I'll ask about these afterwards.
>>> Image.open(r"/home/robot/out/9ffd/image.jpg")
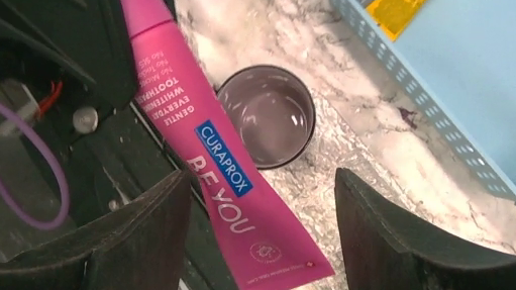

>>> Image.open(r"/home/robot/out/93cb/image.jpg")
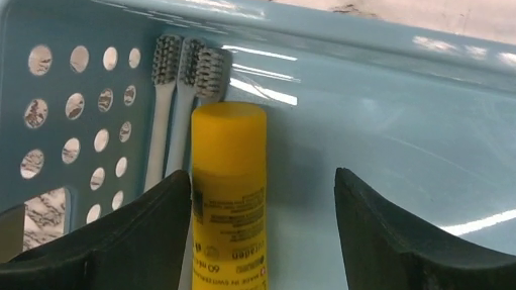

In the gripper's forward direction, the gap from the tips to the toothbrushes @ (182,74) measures 3.7 cm.
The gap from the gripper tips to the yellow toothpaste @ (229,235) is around 2.5 cm.
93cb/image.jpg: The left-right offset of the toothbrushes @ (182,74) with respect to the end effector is 3.2 cm to the left.
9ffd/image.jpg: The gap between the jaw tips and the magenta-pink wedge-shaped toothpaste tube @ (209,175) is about 2.0 cm.
